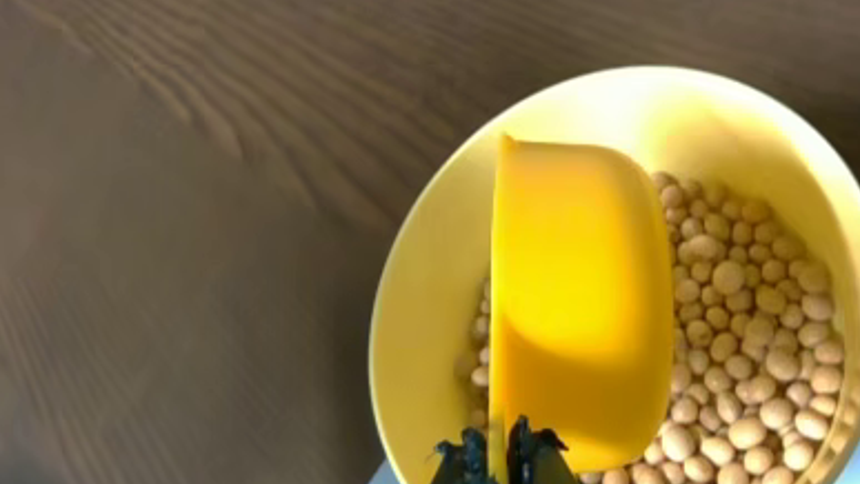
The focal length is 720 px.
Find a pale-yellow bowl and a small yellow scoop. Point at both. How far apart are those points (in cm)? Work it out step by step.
Pale-yellow bowl: pixel (683, 118), depth ≈ 17.5 cm
Small yellow scoop: pixel (581, 318), depth ≈ 11.1 cm
Difference in the image plane ≈ 5.4 cm
Depth difference = 17.5 − 11.1 = 6.4 cm
Total distance = √(difference in the image plane² + depth difference²) = √(5.4² + 6.4²) = 8.4 cm
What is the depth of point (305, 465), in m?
0.289
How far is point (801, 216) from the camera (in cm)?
16.8
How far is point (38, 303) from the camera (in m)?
0.436
